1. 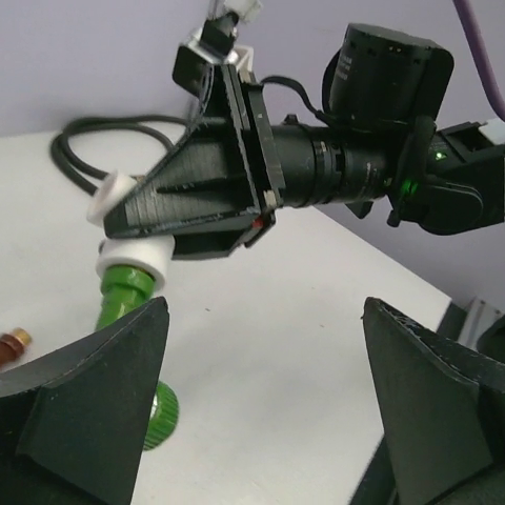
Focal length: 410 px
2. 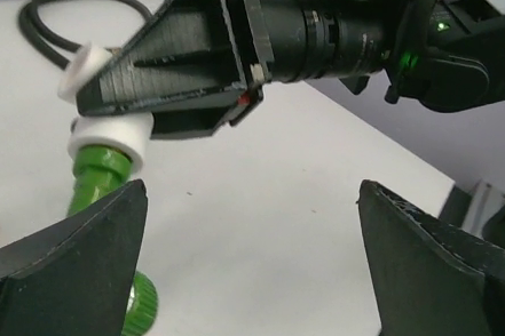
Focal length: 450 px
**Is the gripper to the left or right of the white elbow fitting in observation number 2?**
right

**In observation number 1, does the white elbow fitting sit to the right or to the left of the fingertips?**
left

